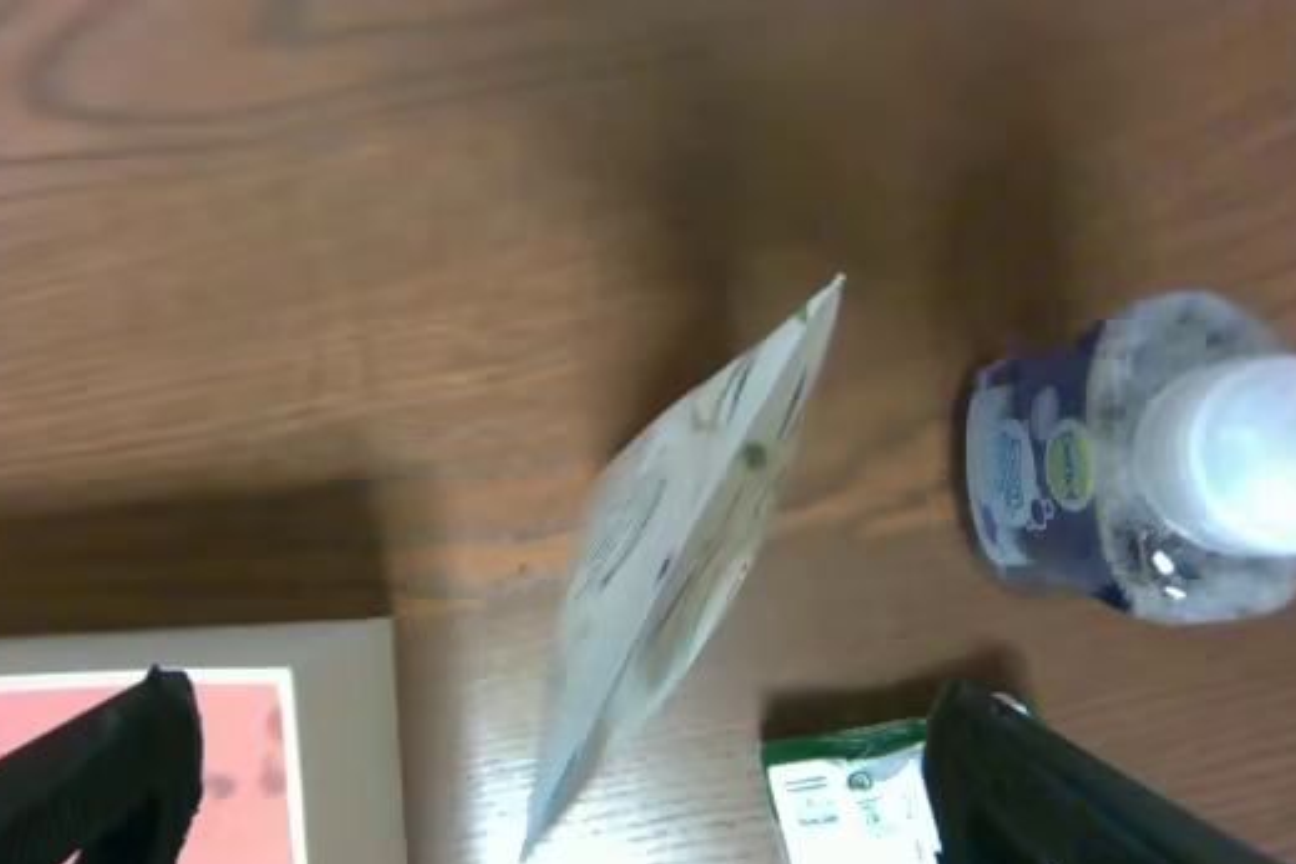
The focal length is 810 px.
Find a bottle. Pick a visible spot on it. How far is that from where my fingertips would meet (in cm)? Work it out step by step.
Where the fingertips would meet: at (557, 743), depth ≈ 9.5 cm
Bottle: at (1162, 440), depth ≈ 17.3 cm
Forward = object depth - fingertip depth = 17.3 - 9.5 = 7.8 cm
Right of the fingertips ≈ 13.0 cm
Down from the fingertips ≈ -3.6 cm
Total distance = √(forward² + right² + down²) = √(7.8² + 13.0² + (-3.6)²) = 15.6 cm
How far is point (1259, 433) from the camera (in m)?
0.16
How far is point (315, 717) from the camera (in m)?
0.23
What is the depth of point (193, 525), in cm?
31.8
